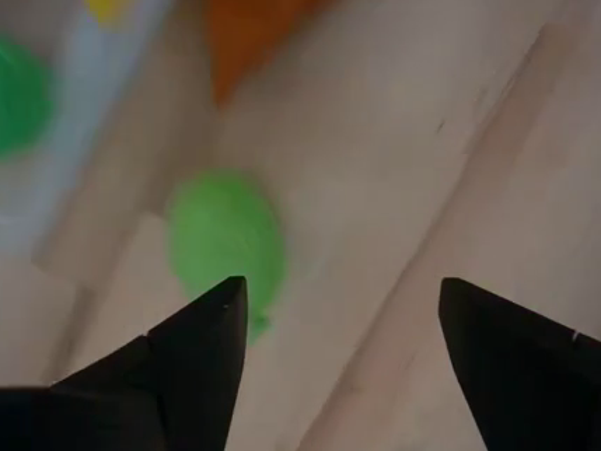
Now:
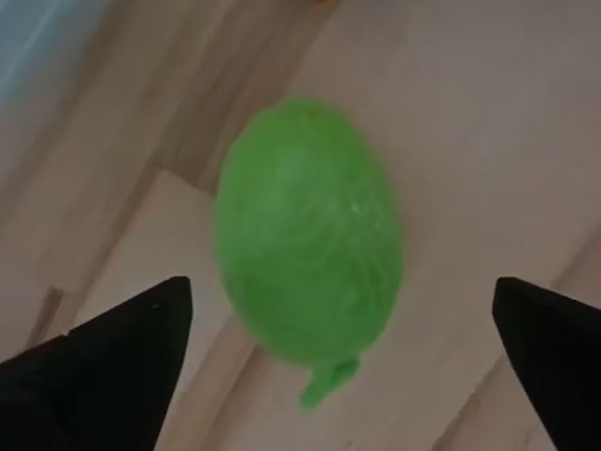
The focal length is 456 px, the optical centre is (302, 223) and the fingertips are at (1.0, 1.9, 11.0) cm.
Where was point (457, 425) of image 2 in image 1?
[358, 356]
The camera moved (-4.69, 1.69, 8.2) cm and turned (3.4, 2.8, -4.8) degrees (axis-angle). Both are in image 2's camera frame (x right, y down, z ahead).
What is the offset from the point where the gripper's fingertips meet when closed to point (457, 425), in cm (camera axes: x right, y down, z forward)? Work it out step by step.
Match in image 1: (358, 356)
Lens distortion: small
Corrected for the turn = (358, 356) rotated by (-3.4, -2.8, 4.8) degrees = (324, 389)
Shift in x = 324 - 457 = -133 px
Pixels from centre = 324 - 302 = 22 px
Depth = (focal length * move right - pixels from centre * move ahead) / shift = (456 * (-4.69) - 22 * 8.2) / (-133) = (-2138.64 - 180.4) / (-133) = -2319.04 / (-133) = 17.4 cm
Right of the camera = (x - centre x) * depth / focal length = (457 - 302) * 17.4 / 456 = 5.9 cm
Down from the camera = (y - centre y) * depth / focal length = (425 - 223) * 17.4 / 456 = 7.7 cm
Offset = (right, down, depth) - fingertips = (5.9, 7.7, 17.4) - (1.0, 1.9, 11.0) = (4.9, 5.8, 6.4) cm
Would closing now pinch that exact spot? no
